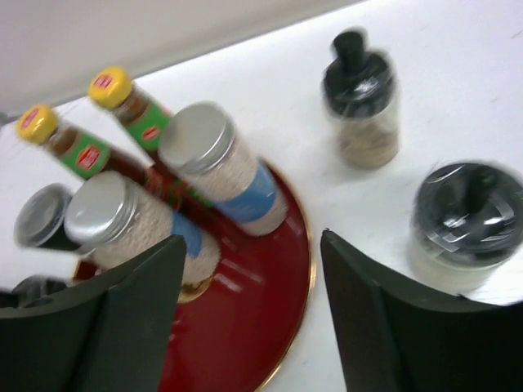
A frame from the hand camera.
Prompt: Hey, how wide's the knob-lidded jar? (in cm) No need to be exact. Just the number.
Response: 6

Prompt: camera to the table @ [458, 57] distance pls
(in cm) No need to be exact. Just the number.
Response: 36

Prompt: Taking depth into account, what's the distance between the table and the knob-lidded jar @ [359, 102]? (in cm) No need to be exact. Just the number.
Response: 20

